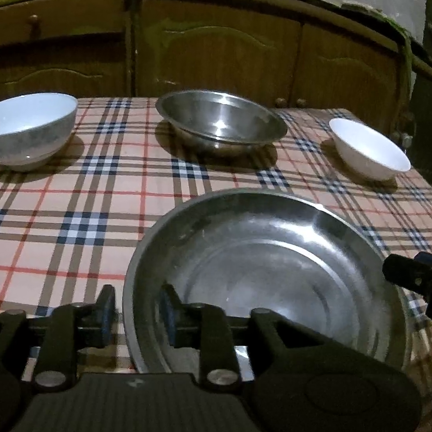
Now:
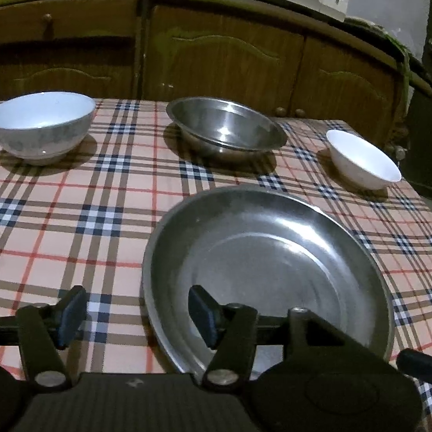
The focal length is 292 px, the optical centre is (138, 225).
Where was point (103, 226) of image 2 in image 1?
[86, 235]
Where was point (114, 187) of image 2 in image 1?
[100, 191]
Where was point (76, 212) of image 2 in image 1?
[58, 219]
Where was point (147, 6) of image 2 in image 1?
[135, 0]
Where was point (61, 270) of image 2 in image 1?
[40, 284]
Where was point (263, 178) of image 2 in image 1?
[263, 174]
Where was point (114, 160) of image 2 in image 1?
[101, 162]
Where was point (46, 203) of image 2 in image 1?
[28, 211]
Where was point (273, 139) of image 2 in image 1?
[272, 130]
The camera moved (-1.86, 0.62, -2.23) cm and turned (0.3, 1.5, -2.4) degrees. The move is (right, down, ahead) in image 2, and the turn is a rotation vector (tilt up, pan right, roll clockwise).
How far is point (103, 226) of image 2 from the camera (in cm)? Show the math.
Match in image 1: (86, 235)
Lens distortion: small
Corrected for the turn = (86, 235) rotated by (-0.3, -1.5, 2.4) degrees = (78, 234)
Parallax in x = 78 - 103 = -25 px
Pixels from centre = 78 - 138 = -60 px
Depth = (focal length · move right - pixels from centre · move ahead) / parallax = (292 · (-1.86) - (-60) · (-2.23)) / (-25) = (-543.12 - 133.8) / (-25) = -676.92 / (-25) = 27.1 cm
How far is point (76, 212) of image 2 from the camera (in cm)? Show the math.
Match in image 1: (58, 219)
Lens distortion: small
Corrected for the turn = (58, 219) rotated by (-0.3, -1.5, 2.4) degrees = (50, 217)
Parallax in x = 50 - 76 = -26 px
Pixels from centre = 50 - 138 = -88 px
Depth = (focal length · move right - pixels from centre · move ahead) / parallax = (292 · (-1.86) - (-88) · (-2.23)) / (-26) = (-543.12 - 196.24) / (-26) = -739.36 / (-26) = 28.4 cm
